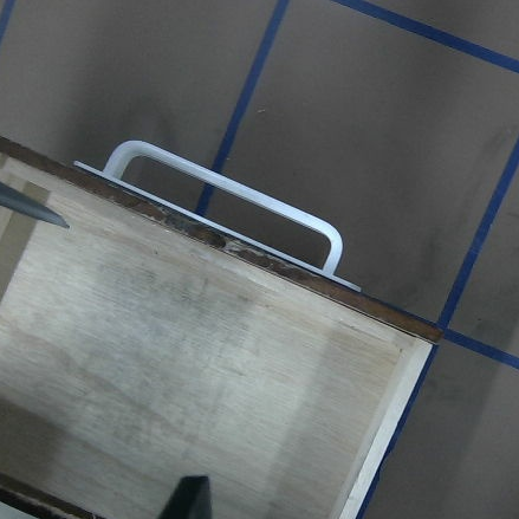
What is the lateral distance, with direction, from the gripper tips to the white bar handle @ <130, 149>?
Left by 14.6 centimetres
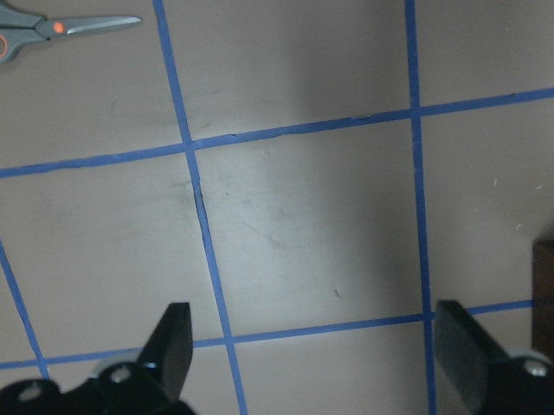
What is the lateral distance, with direction, from the gripper tips to the scissors @ <22, 29>?
Left by 26.9 centimetres
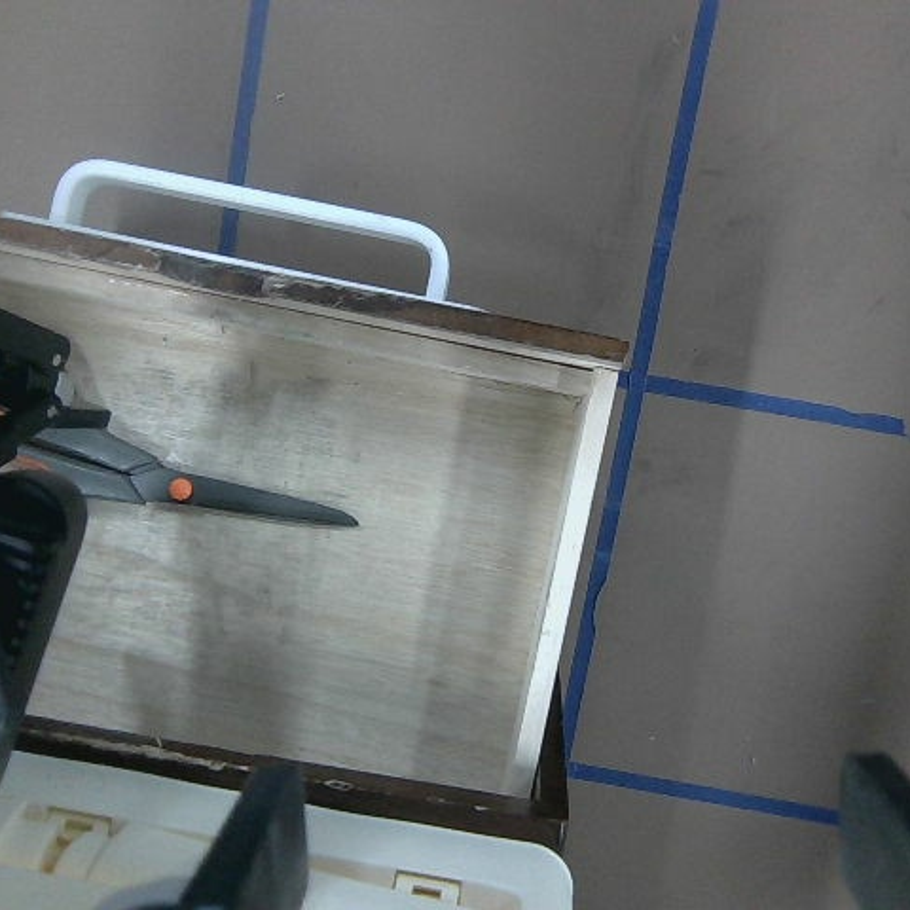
What is the lateral distance, with direction, from the gripper tips to the white bar handle @ <90, 175>?
Left by 18.2 centimetres
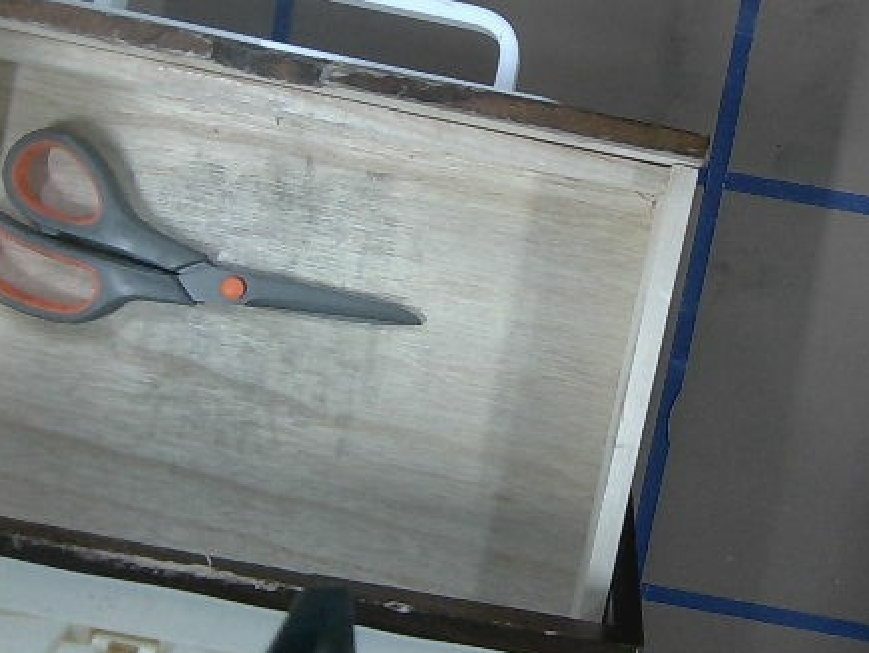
What is the lateral distance, with direction, from the gripper tips to the scissors @ <113, 258>?
Left by 20.3 centimetres
